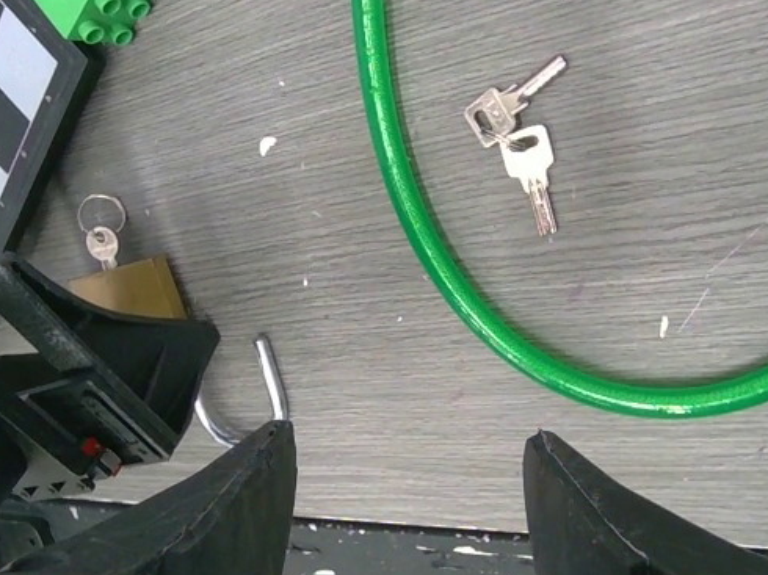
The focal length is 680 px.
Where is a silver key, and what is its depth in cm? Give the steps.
Position in the image: (527, 162)
Endpoints: (520, 130), (550, 234)
Apparent size = sqrt((550 - 520)**2 + (234 - 130)**2) = 108 px
True size ~ 4.0 cm
Distance from the camera = focal length * true size / apparent size = 680 * 4.0 / 108 = 25.2 cm
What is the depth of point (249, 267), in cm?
32.4
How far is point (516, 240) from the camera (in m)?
0.267
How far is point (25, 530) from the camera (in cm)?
47.2
